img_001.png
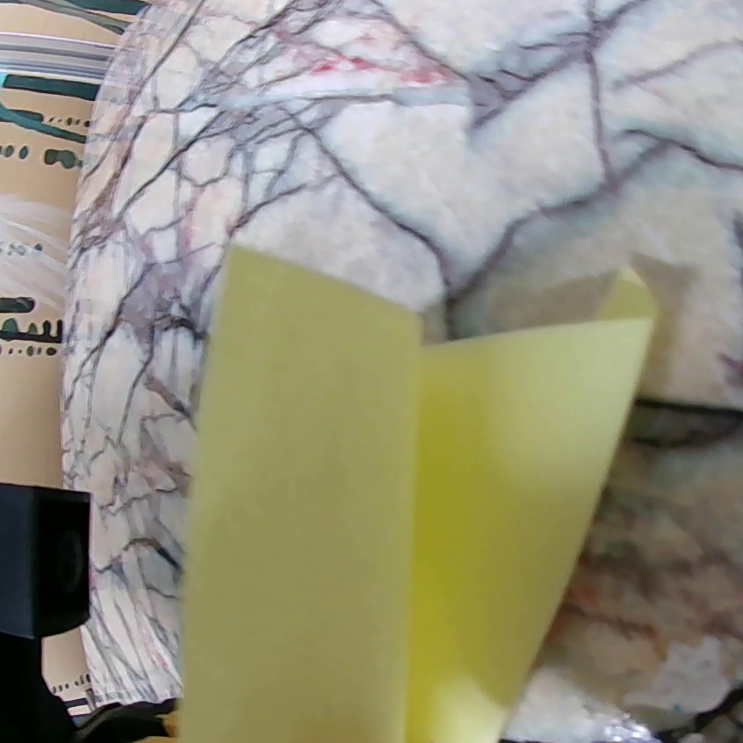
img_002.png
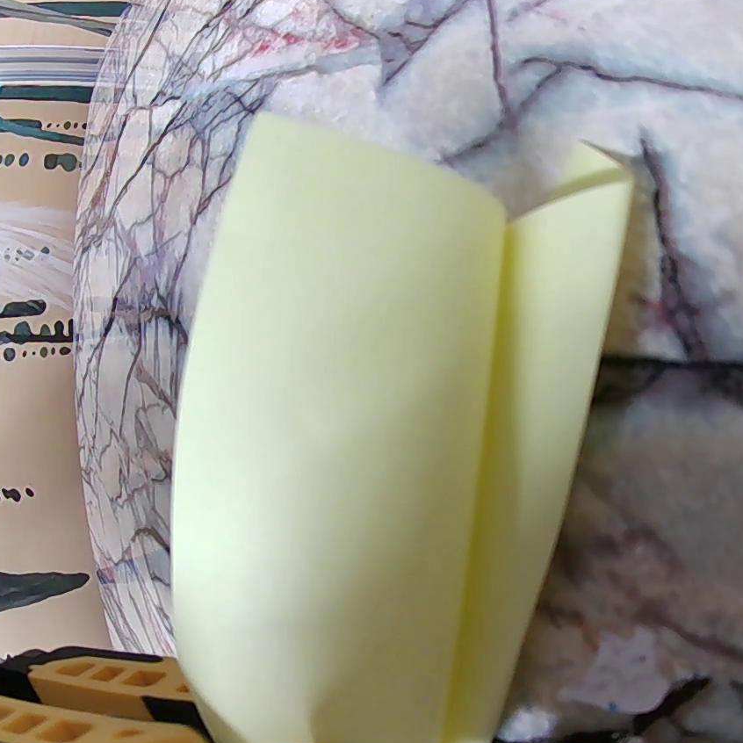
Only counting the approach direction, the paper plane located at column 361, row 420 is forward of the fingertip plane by 10 mm.
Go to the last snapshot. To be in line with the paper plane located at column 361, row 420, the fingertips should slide 11 mm left.
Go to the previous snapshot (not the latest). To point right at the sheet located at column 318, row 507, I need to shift 17 mm left and 40 mm up.
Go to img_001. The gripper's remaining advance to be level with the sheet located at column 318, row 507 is 7 mm.
